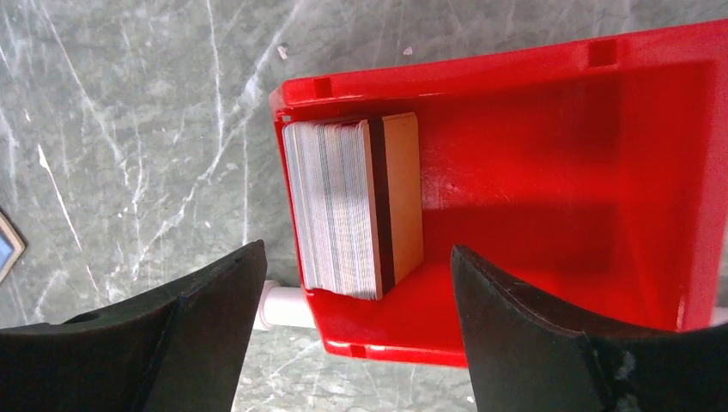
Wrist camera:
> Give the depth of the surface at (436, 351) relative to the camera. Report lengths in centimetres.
15 centimetres.
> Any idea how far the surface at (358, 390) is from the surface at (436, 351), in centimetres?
15 centimetres.
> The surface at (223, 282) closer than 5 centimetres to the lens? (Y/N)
N.
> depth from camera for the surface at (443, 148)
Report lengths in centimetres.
20 centimetres.
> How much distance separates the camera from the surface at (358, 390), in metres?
0.28 metres.
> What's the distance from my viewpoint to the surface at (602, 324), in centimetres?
7 centimetres.
